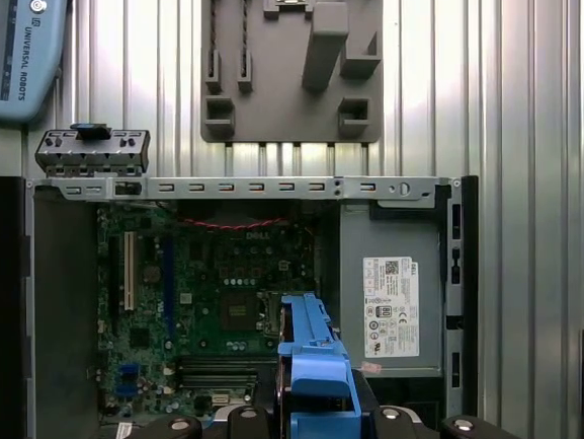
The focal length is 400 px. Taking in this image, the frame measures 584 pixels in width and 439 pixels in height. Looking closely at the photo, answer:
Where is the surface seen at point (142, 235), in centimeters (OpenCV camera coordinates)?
(-16.7, 1.8, 44.2)

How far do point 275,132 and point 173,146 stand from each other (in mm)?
121

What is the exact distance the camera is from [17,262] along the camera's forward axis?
28.8 centimetres

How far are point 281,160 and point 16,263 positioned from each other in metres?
0.282

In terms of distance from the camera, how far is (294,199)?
0.297m

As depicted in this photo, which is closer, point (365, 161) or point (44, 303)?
point (44, 303)

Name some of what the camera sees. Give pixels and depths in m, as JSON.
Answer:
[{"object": "disk", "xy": [313, 374], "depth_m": 0.120}, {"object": "silver power supply", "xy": [394, 297], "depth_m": 0.309}, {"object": "grey fixture", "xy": [292, 65], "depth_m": 0.466}, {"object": "motherboard", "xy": [215, 276], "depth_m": 0.445}]

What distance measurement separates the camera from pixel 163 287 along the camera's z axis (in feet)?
1.455

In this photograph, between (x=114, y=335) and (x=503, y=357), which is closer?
(x=114, y=335)

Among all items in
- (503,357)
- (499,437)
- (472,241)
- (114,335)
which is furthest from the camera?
(503,357)

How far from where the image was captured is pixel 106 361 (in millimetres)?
438

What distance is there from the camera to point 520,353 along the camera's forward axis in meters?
0.472

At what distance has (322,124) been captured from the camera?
1.534 feet

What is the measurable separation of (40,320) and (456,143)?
460 mm

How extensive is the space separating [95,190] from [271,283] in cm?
21.8

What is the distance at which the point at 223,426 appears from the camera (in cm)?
10.7

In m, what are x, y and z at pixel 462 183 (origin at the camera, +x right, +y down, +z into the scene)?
(0.128, -0.027, 0.303)

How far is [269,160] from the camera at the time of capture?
18.48 inches
